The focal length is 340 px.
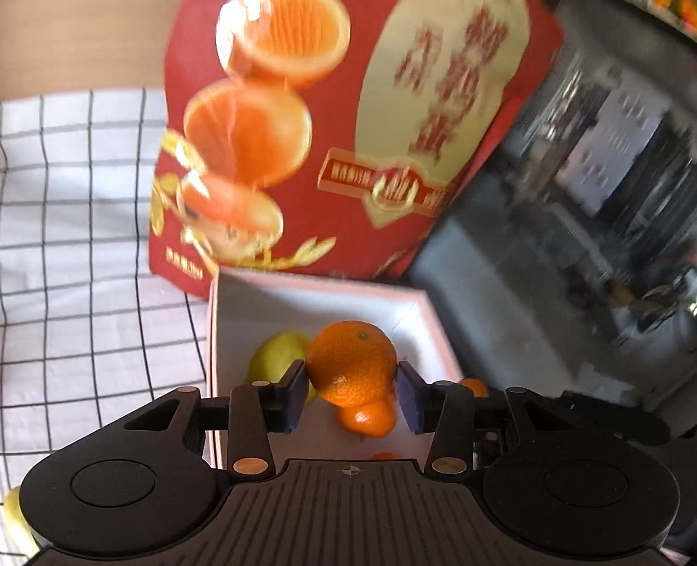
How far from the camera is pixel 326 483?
55mm

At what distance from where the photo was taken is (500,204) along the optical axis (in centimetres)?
35.0

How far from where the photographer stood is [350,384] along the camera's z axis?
0.428 feet

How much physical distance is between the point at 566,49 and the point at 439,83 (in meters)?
0.25

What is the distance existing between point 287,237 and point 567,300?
0.948 ft

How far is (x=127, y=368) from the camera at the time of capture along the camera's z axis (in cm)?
22.0

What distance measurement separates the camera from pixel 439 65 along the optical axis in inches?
7.04

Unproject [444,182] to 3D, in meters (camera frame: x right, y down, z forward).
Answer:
(0.075, -0.079, 0.250)

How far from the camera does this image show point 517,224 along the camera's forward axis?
340mm

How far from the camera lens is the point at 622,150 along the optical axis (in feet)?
0.60

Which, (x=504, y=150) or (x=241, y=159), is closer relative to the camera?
(x=241, y=159)

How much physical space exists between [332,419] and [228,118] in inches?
9.31

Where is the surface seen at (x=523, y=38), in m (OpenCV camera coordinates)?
(0.130, -0.183, 0.176)

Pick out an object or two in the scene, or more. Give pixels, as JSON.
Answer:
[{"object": "white box", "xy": [221, 332]}]

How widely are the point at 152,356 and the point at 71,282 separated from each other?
10.4 cm

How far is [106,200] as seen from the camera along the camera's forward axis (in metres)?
0.24

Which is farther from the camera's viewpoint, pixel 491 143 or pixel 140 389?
pixel 491 143

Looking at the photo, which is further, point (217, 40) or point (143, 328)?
point (143, 328)
